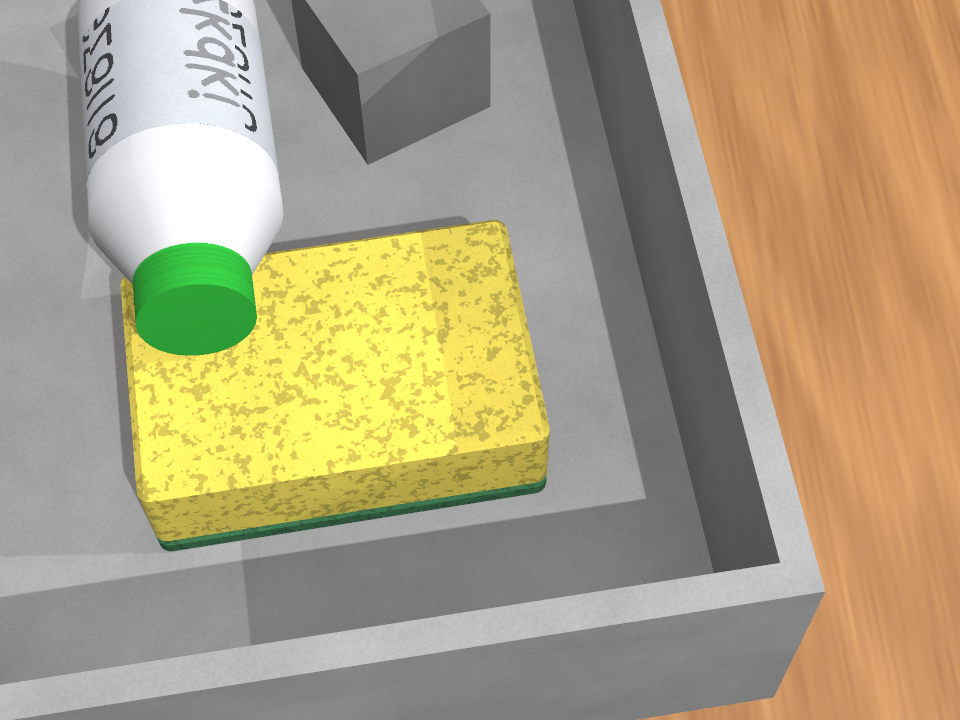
Q1. distance camera the bottle @ (180, 162)
In millimeters, please. A rough figure will do. Number only.
A1. 410

Q2. Report the point-to-point distance between the bottle @ (180, 162) and the sponge @ (345, 393). In millimeters, please. A rough figure will do. Number only.
A2. 71

Q3. For this photo, is the spot at pixel (277, 85) or the sponge @ (345, 393) closer to the camera?
A3. sponge @ (345, 393)

